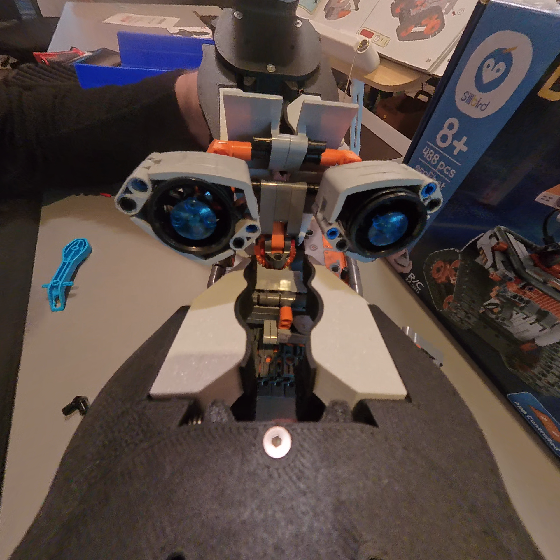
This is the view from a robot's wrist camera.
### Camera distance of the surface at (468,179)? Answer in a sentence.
Judging by eye, the surface at (468,179) is 7.6 in from the camera.

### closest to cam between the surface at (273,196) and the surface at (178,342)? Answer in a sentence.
Of the surface at (273,196) and the surface at (178,342), the lower depth value goes to the surface at (178,342).

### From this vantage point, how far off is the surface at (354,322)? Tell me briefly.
The depth of the surface at (354,322) is 3.4 in.

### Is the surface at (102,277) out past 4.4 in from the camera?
yes

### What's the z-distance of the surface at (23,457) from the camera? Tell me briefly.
The scene depth at the surface at (23,457) is 7.0 in.

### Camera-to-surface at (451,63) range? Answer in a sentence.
The surface at (451,63) has a depth from the camera of 7.1 in.

